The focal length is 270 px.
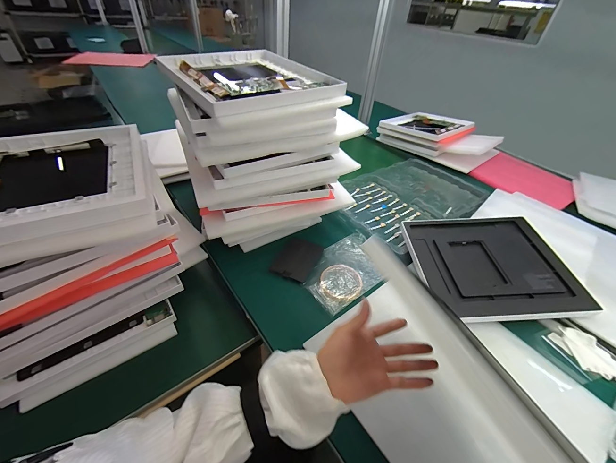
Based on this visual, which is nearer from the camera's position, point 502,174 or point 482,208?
point 482,208

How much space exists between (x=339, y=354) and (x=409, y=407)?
0.21 meters

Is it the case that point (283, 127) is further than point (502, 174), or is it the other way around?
point (502, 174)

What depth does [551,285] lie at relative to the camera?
1.710ft

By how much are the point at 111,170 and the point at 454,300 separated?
65.6cm

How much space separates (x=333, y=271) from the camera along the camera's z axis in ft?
1.92

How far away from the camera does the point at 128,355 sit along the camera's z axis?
0.47m

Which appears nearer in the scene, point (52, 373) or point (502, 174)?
point (52, 373)

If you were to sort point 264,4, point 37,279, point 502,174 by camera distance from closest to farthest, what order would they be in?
point 37,279
point 502,174
point 264,4

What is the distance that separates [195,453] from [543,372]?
54.4 centimetres

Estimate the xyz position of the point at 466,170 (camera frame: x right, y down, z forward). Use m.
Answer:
(0.555, -0.213, 0.935)

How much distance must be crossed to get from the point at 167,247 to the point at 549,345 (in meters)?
0.72

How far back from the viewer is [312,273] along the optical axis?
586 mm

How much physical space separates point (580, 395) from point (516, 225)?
35.5 cm

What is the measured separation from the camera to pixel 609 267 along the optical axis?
586 millimetres

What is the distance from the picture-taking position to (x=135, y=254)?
433mm

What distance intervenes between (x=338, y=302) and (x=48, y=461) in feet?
1.37

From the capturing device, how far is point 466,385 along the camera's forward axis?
430 millimetres

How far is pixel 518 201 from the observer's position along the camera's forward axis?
75.4 centimetres

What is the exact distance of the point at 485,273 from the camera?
0.55 metres

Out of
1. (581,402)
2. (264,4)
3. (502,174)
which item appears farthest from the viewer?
(264,4)

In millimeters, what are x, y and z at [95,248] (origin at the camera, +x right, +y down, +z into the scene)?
(-310, 25, 389)

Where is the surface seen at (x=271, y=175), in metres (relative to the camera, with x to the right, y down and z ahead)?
(-0.071, -0.110, 0.523)
